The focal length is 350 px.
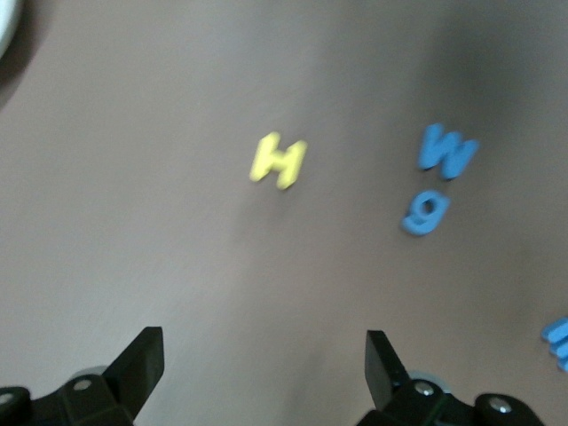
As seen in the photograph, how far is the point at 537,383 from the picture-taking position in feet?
0.88

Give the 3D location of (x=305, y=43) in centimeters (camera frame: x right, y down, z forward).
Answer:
(1.4, -12.7, 25.1)

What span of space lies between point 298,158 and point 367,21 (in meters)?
0.11

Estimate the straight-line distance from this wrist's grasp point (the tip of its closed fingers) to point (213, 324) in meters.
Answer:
0.10

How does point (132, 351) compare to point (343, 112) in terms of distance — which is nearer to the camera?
point (132, 351)

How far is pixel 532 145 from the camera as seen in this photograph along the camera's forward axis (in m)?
0.26

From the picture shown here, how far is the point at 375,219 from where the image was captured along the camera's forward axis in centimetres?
25.9

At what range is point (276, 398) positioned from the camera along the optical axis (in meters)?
0.26

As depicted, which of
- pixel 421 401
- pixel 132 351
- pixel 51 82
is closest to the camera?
pixel 421 401

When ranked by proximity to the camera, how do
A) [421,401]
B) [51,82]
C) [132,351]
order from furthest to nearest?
[51,82] → [132,351] → [421,401]

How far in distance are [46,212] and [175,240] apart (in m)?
0.10

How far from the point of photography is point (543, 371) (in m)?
0.27

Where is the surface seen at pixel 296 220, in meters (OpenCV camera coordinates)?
(0.008, 0.003, 0.256)

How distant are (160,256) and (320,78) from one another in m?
0.18

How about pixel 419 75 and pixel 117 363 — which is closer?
pixel 117 363

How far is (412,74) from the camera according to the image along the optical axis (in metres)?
0.26

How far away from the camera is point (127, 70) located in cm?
24.7

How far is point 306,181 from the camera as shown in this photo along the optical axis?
0.26 meters

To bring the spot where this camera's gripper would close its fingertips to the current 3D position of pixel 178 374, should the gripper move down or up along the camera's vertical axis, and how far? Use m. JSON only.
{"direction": "down", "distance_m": 0.057}

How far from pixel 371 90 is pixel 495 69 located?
96mm

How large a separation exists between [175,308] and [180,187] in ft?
0.29

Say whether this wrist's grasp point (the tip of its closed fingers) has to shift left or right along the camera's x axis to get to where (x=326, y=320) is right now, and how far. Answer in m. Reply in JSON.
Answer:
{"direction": "right", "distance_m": 0.040}

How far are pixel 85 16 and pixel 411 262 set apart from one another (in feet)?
0.98

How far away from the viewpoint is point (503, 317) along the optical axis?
265mm

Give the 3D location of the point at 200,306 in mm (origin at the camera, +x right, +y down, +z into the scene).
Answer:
(-65, 67, 256)

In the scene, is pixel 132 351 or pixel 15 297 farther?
pixel 15 297

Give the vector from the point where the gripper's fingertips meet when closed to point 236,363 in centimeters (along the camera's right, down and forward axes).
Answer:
(-2.8, 4.9, 9.5)
